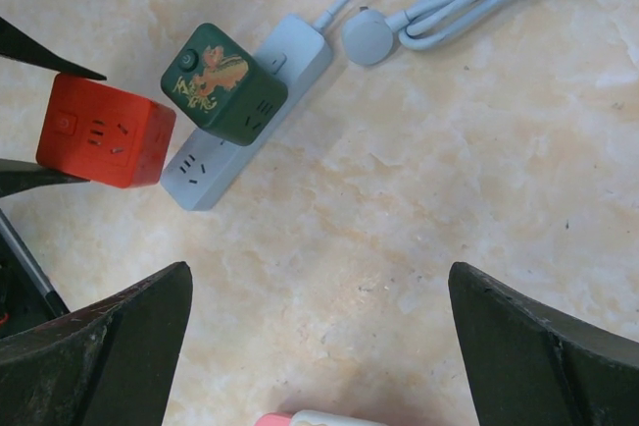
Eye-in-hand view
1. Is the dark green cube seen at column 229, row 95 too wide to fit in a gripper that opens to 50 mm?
yes
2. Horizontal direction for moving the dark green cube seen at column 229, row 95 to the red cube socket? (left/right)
left
